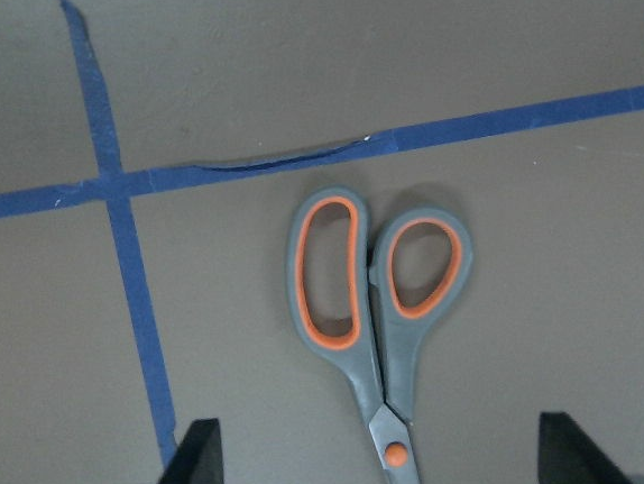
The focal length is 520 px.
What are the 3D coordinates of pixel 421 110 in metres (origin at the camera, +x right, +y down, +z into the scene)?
(0.041, -0.054, 0.215)

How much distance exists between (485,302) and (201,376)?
128 millimetres

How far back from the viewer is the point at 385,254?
21.5 centimetres

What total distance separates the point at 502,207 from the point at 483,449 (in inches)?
4.33

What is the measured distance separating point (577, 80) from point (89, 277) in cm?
22.0

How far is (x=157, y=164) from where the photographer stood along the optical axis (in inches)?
8.50

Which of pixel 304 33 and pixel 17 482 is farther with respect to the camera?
pixel 17 482

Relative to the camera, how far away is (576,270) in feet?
0.736

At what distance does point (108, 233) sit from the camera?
21.9 centimetres

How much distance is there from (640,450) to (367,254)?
0.516 feet

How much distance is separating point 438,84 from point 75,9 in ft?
0.486

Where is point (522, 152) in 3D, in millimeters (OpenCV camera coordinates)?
(84, -38, 217)

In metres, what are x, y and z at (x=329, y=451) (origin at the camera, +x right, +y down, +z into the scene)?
(0.003, 0.094, 0.233)

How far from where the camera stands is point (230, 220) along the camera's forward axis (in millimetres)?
219

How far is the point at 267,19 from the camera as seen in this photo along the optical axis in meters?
0.209

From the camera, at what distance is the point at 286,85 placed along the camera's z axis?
0.213 m

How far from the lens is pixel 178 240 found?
22.0cm

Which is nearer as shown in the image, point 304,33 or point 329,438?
point 304,33

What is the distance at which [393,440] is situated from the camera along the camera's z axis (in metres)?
0.226
